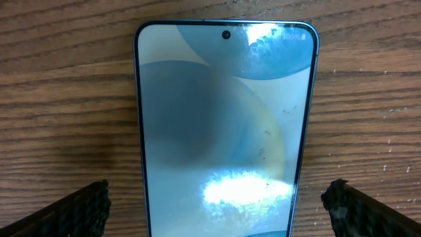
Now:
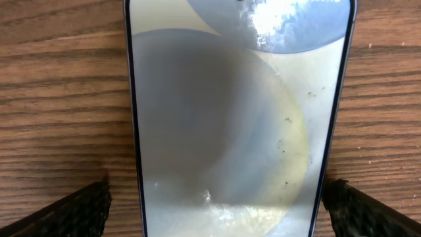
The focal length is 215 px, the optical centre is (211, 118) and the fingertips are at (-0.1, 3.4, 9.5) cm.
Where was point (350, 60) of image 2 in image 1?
[318, 82]
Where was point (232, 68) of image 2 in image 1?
[220, 91]
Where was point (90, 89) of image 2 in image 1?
[103, 106]
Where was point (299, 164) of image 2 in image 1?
[277, 169]
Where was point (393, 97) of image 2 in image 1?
[356, 112]
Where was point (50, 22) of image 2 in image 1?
[72, 53]
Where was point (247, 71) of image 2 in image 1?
[232, 93]
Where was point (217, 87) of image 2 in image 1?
[208, 106]
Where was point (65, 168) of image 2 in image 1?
[81, 173]
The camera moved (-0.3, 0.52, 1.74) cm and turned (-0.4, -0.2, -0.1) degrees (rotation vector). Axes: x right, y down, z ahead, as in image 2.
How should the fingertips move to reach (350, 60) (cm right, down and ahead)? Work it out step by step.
Same point in image 1: (318, 82)
Lens distortion: small
With the camera's turn undone = (318, 82) rotated by (0.4, 0.2, 0.1) degrees = (319, 81)
Parallax in x = 319 - 350 = -31 px
Pixels from centre = 319 - 211 = 108 px
Depth = (focal length * move right - pixels from centre * move ahead) / parallax = (215 * (-0.3) - 108 * 1.74) / (-31) = (-64.5 - 187.92) / (-31) = -252.42 / (-31) = 8.1 cm
Right of the camera = (x - centre x) * depth / focal length = (350 - 211) * 8.1 / 215 = 5.2 cm
Down from the camera = (y - centre y) * depth / focal length = (60 - 118) * 8.1 / 215 = -2.2 cm
Offset = (right, down, depth) - fingertips = (5.2, -2.2, 8.1) - (-0.1, 3.4, 9.5) = (5.3, -5.6, -1.4) cm
If I closed now, would that point be between the fingertips? no
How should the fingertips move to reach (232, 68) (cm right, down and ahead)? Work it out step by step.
Same point in image 1: (220, 91)
Lens distortion: small
With the camera's turn undone = (220, 91) rotated by (0.4, 0.2, 0.1) degrees = (221, 89)
Parallax in y = 89 - 68 = 21 px
Pixels from centre = 89 - 118 = -29 px
Depth = (focal length * move down - pixels from centre * move ahead) / parallax = (215 * 0.52 - (-29) * 1.74) / 21 = (111.8 - (-50.46)) / 21 = 162.26 / 21 = 7.7 cm
Right of the camera = (x - centre x) * depth / focal length = (232 - 211) * 7.7 / 215 = 0.8 cm
Down from the camera = (y - centre y) * depth / focal length = (68 - 118) * 7.7 / 215 = -1.8 cm
Offset = (right, down, depth) - fingertips = (0.8, -1.8, 7.7) - (-0.1, 3.4, 9.5) = (0.9, -5.2, -1.8) cm
If I closed now, would that point be between the fingertips? no
